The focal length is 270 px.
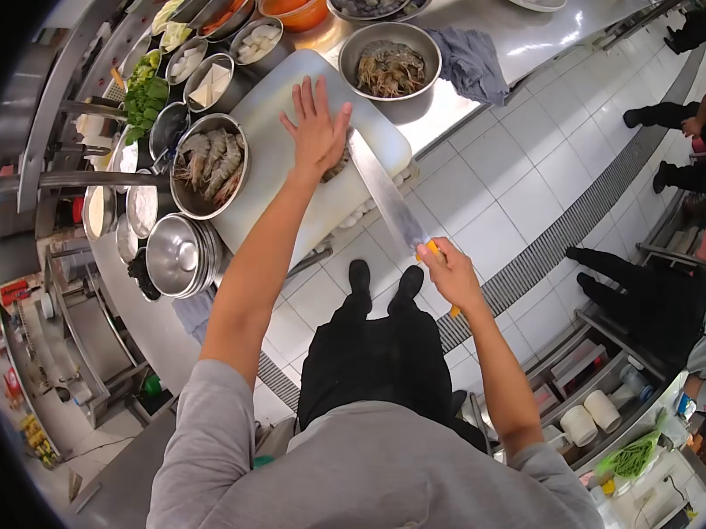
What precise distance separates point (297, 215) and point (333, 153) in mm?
120

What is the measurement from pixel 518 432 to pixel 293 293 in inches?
48.89

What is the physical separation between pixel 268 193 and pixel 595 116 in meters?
1.73

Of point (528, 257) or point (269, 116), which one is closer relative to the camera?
point (269, 116)

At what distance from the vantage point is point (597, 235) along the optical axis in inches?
40.65

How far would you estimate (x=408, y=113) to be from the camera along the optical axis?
44.5cm

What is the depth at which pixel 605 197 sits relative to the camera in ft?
3.24

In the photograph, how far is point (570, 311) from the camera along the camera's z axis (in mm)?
1145

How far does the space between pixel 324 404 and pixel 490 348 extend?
13.09 inches

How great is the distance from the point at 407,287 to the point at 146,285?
1095mm

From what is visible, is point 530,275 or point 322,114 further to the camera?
point 530,275

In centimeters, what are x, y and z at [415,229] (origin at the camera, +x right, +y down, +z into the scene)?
(10.7, -6.0, 45.6)

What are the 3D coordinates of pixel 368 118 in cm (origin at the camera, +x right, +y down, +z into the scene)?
(2.2, -25.4, 42.4)

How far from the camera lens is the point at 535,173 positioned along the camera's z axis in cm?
109.7

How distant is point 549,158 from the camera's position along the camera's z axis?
3.445 feet

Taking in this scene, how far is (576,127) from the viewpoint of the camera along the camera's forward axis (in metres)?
0.94

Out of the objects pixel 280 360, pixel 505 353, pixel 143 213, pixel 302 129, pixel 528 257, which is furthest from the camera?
pixel 280 360

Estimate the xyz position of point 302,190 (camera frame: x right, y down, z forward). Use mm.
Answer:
(-75, -106, 381)

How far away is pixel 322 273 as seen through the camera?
136.3cm

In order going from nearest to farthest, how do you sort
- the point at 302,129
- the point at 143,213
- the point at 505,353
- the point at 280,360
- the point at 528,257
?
1. the point at 505,353
2. the point at 302,129
3. the point at 143,213
4. the point at 528,257
5. the point at 280,360

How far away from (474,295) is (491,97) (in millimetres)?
365

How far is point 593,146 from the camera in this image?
94.3 cm

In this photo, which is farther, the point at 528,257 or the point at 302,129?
the point at 528,257
